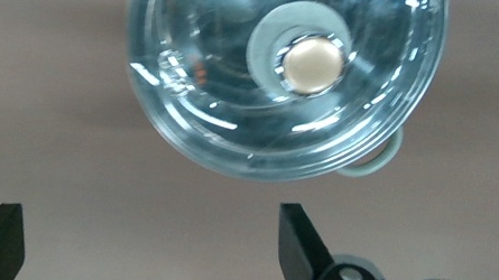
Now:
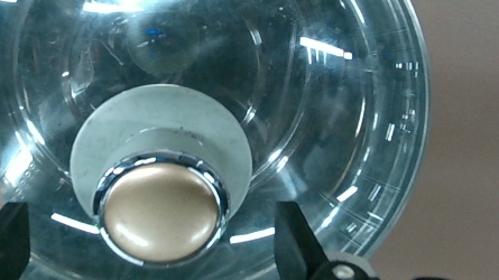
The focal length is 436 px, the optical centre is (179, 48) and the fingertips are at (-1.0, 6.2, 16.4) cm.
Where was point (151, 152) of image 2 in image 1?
[303, 33]
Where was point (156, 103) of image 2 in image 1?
[296, 11]
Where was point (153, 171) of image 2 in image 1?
[308, 42]
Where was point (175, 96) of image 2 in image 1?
[305, 7]
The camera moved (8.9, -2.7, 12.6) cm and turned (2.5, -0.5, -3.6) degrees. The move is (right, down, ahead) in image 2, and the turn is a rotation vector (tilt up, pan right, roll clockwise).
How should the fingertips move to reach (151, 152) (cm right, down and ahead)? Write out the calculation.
In image 1: (303, 33)
Lens distortion: small
Corrected for the turn = (303, 33) rotated by (-2.5, 0.5, 3.6) degrees = (307, 60)
Shift in x = 307 - 151 = 156 px
Pixels from centre = 307 - 179 = 128 px
Depth = (focal length * move right - pixels from centre * move ahead) / shift = (436 * 8.9 - 128 * 12.6) / 156 = (3880.4 - 1612.8) / 156 = 2267.6 / 156 = 14.5 cm
Right of the camera = (x - centre x) * depth / focal length = (151 - 179) * 14.5 / 436 = -0.9 cm
Down from the camera = (y - centre y) * depth / focal length = (152 - 48) * 14.5 / 436 = 3.5 cm
From the fingertips = (right, down, depth) - fingertips = (-0.9, 3.5, 14.5) - (-1.0, 6.2, 16.4) = (0.1, -2.7, -1.9) cm
Between the fingers? no
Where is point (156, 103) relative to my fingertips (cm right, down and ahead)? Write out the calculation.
In image 1: (296, 11)
Lens distortion: small
Corrected for the turn = (296, 11) rotated by (-2.5, 0.5, 3.6) degrees = (301, 38)
Shift in x = 301 - 156 = 145 px
Pixels from centre = 301 - 179 = 122 px
Depth = (focal length * move right - pixels from centre * move ahead) / shift = (436 * 8.9 - 122 * 12.6) / 145 = (3880.4 - 1537.2) / 145 = 2343.2 / 145 = 16.2 cm
Right of the camera = (x - centre x) * depth / focal length = (156 - 179) * 16.2 / 436 = -0.9 cm
Down from the camera = (y - centre y) * depth / focal length = (103 - 48) * 16.2 / 436 = 2.0 cm
From the fingertips = (right, down, depth) - fingertips = (-0.9, 2.0, 16.2) - (-1.0, 6.2, 16.4) = (0.1, -4.2, -0.2) cm
Between the fingers? no
